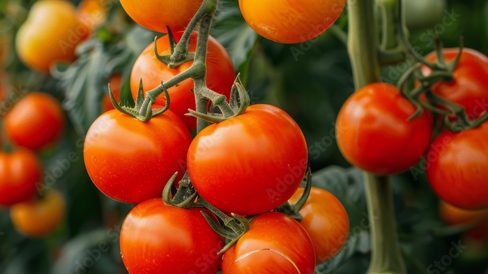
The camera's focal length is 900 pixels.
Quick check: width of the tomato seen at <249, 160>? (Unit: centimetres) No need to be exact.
6 cm

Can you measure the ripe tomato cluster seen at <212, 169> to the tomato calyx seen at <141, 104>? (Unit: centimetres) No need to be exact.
6 cm

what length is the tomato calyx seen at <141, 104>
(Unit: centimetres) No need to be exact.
3 cm

